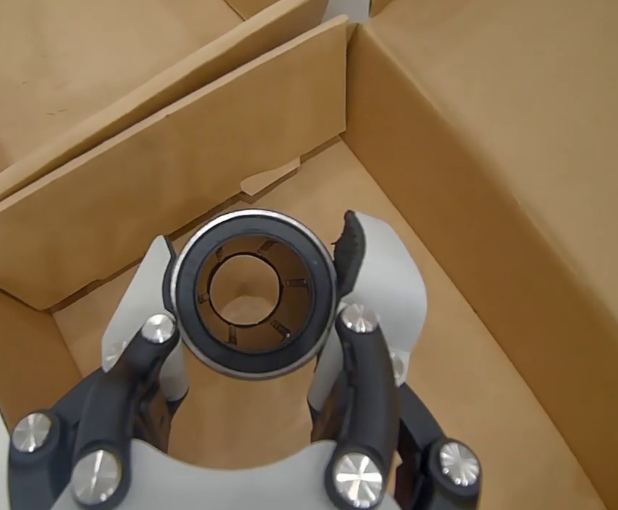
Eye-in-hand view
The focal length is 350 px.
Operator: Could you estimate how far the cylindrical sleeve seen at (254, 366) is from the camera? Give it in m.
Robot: 0.099 meters
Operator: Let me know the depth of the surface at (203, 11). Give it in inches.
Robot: 8.6 inches
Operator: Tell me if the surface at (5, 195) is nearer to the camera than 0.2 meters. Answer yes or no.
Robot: Yes
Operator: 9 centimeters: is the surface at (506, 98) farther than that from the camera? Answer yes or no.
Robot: Yes
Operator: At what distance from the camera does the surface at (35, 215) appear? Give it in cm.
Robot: 12.5 centimeters
